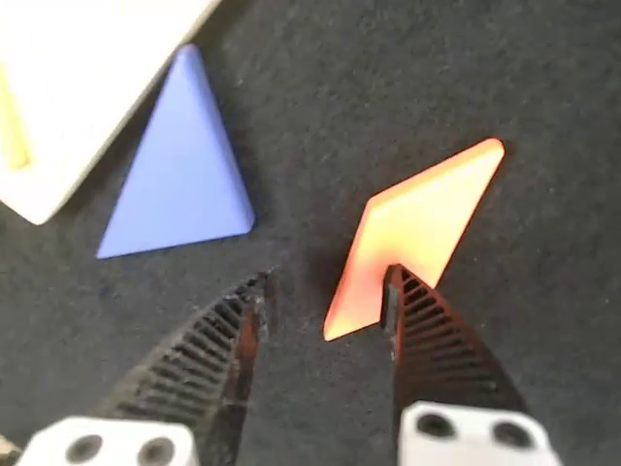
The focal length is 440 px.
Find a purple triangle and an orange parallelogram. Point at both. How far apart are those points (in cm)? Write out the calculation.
Purple triangle: pixel (184, 196), depth ≈ 11.6 cm
Orange parallelogram: pixel (412, 223), depth ≈ 11.6 cm
Difference in the image plane ≈ 6.1 cm
Depth difference = 11.6 - 11.6 = 0.0 cm
Total distance = √(difference in the image plane² + depth difference²) = √(6.1² + 0.0²) = 6.1 cm
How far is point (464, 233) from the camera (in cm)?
12.2
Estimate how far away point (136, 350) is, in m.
0.156
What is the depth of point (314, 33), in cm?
10.1
